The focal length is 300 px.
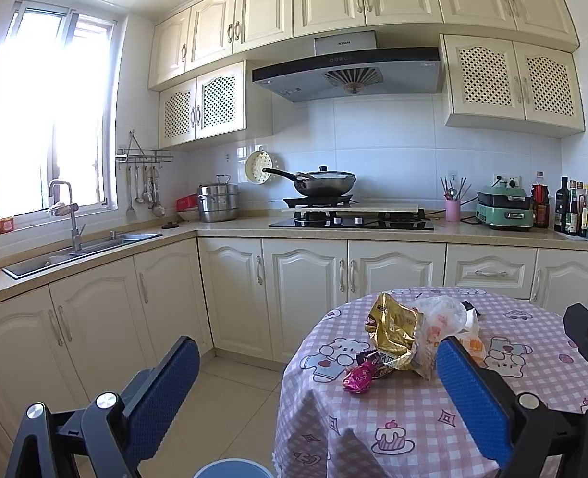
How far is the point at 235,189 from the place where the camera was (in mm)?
1929

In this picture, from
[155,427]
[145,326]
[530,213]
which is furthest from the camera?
[145,326]

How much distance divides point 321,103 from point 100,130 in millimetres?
1481

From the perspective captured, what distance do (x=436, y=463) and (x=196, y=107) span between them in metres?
2.053

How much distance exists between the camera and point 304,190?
150.4cm

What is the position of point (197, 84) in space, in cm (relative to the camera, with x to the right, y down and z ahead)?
(-65.7, -103.0, 172.3)

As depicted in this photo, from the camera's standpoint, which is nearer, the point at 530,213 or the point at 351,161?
the point at 530,213

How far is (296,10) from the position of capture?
4.128ft

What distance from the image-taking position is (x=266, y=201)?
201.1 centimetres

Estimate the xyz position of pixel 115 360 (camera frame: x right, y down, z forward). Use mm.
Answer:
(-784, 503, 1032)

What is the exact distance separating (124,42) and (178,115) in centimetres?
74.0

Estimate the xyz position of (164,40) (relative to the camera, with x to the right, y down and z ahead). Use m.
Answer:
(-0.965, -1.437, 1.643)

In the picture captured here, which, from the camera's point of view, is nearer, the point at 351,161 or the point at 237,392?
the point at 237,392

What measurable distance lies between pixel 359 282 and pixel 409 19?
4.222 feet

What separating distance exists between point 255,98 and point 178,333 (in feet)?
4.686

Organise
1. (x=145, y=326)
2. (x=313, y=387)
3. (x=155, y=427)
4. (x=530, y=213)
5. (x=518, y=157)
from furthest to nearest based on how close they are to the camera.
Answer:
(x=518, y=157)
(x=145, y=326)
(x=530, y=213)
(x=313, y=387)
(x=155, y=427)

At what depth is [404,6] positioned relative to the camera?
1.043 meters

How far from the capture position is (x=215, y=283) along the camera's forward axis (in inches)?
62.08

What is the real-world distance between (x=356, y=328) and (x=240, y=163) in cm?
173.0

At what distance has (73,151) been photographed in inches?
57.15

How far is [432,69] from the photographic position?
109.9 centimetres

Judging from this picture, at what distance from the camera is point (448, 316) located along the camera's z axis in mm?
418
